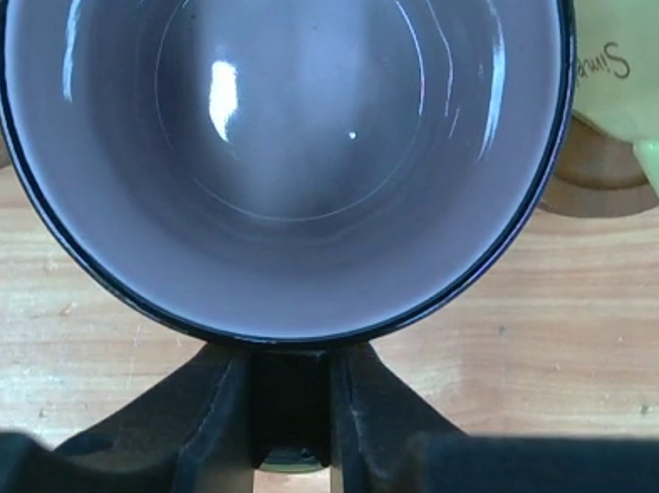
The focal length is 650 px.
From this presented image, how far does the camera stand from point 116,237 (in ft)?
0.350

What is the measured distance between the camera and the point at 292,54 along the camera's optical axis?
5.20 inches

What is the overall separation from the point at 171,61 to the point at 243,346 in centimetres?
6.0

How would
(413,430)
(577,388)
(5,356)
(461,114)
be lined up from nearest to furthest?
(413,430)
(461,114)
(5,356)
(577,388)

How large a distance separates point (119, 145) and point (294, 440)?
0.063 m

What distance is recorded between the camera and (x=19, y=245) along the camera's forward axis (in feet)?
0.689

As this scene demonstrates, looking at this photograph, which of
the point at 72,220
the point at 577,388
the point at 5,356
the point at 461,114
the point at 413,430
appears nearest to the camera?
the point at 413,430

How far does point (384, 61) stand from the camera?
0.431 ft

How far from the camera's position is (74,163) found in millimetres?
105

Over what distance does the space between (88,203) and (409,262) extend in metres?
0.054

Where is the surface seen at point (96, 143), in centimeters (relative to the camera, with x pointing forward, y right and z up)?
(11.2, -4.0, 1.8)

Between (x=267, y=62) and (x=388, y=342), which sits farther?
(x=388, y=342)

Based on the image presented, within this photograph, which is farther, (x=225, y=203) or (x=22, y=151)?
(x=225, y=203)

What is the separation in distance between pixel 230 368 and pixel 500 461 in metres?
0.075

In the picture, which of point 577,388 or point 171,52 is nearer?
point 171,52

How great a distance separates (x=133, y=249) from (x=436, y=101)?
6.5 centimetres

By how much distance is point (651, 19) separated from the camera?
0.149 m

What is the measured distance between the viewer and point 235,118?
0.439ft

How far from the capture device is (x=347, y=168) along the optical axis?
0.446 feet

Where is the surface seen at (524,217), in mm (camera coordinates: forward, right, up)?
(104, 31, 5)

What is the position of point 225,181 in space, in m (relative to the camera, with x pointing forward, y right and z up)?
(0.136, -0.022, 0.013)

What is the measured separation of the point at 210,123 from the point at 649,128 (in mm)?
124

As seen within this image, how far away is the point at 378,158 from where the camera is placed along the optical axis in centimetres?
13.5
